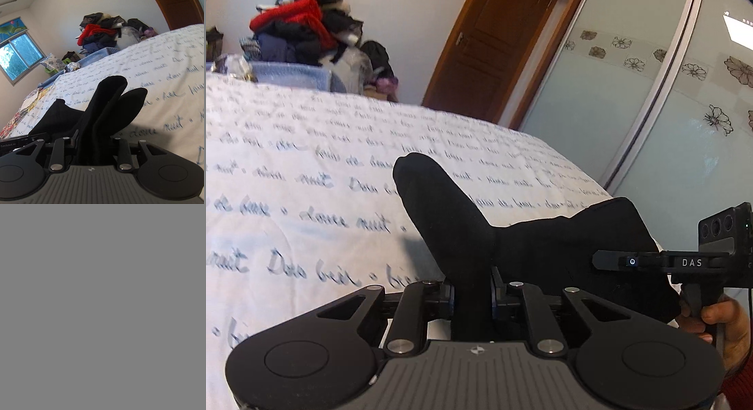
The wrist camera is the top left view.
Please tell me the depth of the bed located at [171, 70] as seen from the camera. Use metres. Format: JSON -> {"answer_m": 0.263}
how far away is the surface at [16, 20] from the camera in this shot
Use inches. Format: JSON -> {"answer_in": 77.0}
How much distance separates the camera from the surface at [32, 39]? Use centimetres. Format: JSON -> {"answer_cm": 237.0}
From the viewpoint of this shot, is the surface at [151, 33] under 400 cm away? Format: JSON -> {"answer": true}
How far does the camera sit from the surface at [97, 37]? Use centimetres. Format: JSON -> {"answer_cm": 169.1}
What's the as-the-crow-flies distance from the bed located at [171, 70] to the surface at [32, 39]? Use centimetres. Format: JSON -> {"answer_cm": 328.6}
